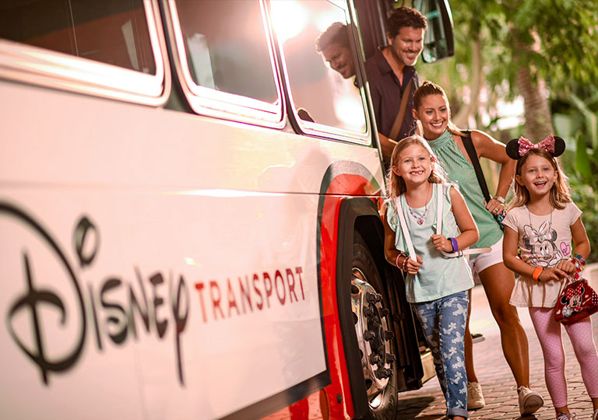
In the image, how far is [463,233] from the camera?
4.40 meters

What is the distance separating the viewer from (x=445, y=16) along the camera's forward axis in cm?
631

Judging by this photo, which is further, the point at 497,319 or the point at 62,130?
the point at 497,319

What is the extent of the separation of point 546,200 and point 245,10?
2096mm

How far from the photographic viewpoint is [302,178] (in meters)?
3.63

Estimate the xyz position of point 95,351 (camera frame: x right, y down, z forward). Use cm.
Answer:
(-59, 41, 216)

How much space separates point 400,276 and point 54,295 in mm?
3243

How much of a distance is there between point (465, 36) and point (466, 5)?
4764 millimetres

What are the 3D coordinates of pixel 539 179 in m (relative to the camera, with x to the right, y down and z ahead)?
(1.38, -0.18, 4.29)

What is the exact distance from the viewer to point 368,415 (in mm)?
4082

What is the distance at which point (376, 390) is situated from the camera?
432 centimetres

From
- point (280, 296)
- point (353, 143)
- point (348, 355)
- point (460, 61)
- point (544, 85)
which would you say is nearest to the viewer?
point (280, 296)

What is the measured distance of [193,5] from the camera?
3074 millimetres

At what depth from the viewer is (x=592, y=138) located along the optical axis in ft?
62.5

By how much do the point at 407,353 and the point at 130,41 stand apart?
2.70 meters

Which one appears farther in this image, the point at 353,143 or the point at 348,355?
the point at 353,143

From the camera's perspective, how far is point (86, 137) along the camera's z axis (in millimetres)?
2250

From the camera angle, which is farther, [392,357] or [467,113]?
[467,113]

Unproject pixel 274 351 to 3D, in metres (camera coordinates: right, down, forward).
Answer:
(-0.10, 0.59, 3.08)

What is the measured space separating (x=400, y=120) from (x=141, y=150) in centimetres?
334

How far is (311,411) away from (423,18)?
11.1 ft

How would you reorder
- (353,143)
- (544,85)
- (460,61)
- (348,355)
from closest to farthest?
(348,355), (353,143), (460,61), (544,85)

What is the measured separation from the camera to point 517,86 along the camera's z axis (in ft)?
61.3
